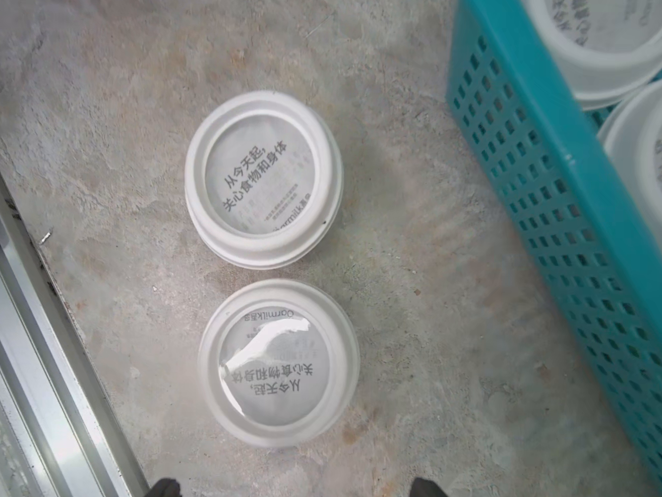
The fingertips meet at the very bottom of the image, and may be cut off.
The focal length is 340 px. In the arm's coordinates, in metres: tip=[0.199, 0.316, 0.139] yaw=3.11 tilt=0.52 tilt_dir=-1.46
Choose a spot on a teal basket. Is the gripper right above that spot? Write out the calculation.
Teal basket: pixel (619, 319)
Going straight down, the gripper lands at: (305, 434)
Error right in the picture ~ 0.134 m
Error up in the picture ~ 0.046 m
Picture right, in the arm's axes = (cos(yaw), sin(yaw)) = (cos(3.11), sin(3.11)) = (-1.000, 0.032)
Picture up, in the arm's axes = (-sin(yaw), cos(yaw)) = (-0.032, -1.000)
Move = error right * picture right + error up * picture up = 0.134 * (-1.000, 0.032) + 0.046 * (-0.032, -1.000) = (-0.135, -0.042) m
Target = tip + move = (0.199, 0.316) + (-0.135, -0.042) = (0.064, 0.274) m
Length of the move = sqrt((-0.135)**2 + (-0.042)**2) = 0.141 m
Lined up (within 0.02 m)? 0.141 >= 0.02, so no
